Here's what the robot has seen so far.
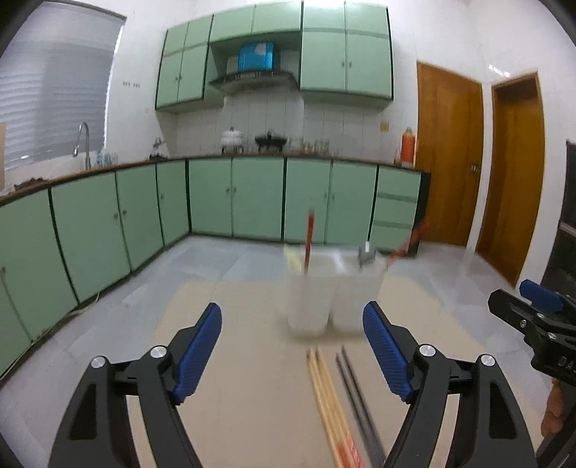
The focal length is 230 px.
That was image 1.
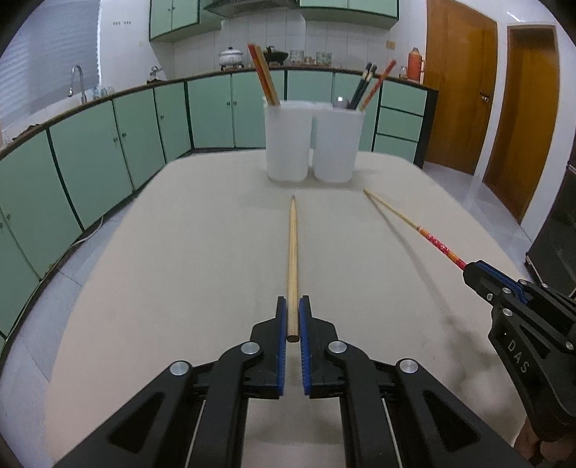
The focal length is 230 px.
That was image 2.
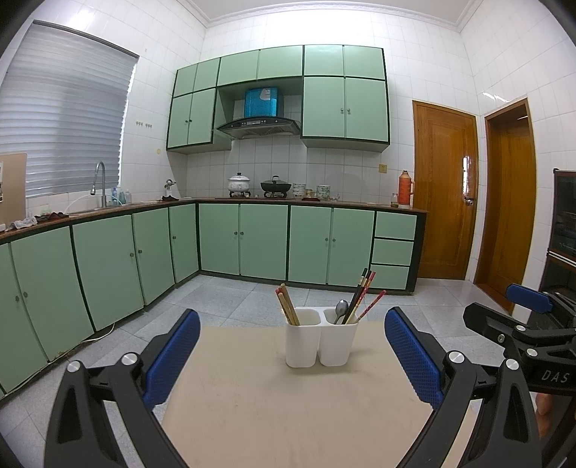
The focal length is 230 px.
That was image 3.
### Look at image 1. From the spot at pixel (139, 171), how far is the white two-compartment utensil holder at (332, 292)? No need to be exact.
About 1.6 meters

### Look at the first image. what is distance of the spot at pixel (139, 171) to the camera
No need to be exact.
About 1.3 meters

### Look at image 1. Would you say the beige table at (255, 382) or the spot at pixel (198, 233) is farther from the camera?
The spot at pixel (198, 233)

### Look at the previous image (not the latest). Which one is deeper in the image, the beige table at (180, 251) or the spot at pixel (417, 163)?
The spot at pixel (417, 163)

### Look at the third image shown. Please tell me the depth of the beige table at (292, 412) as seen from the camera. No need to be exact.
About 0.3 meters

